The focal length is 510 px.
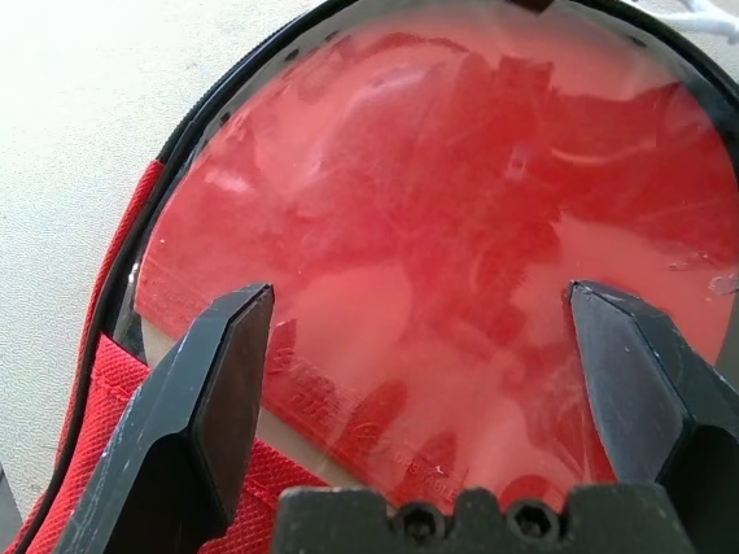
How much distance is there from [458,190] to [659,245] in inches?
2.14

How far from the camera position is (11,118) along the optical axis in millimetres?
196

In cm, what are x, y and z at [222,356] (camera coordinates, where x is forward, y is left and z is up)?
(8.8, 2.5, -1.4)

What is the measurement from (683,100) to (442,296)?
0.311 feet

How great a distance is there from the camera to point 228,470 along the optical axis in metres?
0.09

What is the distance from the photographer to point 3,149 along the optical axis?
19.1 centimetres

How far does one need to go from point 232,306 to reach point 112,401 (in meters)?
0.05

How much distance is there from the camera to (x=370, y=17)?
169 mm

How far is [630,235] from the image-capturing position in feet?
0.43

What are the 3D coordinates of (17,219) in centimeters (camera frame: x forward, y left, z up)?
(17.9, 12.4, 2.0)

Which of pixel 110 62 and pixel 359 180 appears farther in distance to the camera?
pixel 110 62

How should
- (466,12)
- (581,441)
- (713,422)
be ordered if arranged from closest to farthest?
1. (713,422)
2. (581,441)
3. (466,12)

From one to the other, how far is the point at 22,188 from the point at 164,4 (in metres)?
0.09

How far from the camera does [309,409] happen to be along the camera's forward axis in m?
0.12

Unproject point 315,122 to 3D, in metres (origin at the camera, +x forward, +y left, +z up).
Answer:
(0.155, 0.016, 0.047)

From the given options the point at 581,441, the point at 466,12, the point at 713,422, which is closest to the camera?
the point at 713,422

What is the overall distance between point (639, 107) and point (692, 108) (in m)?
0.01

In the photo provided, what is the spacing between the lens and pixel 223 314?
3.92 inches

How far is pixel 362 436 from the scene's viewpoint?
0.12 metres

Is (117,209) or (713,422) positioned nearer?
(713,422)

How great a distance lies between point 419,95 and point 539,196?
0.05 meters

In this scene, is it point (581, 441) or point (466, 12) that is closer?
point (581, 441)

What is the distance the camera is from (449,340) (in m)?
0.13
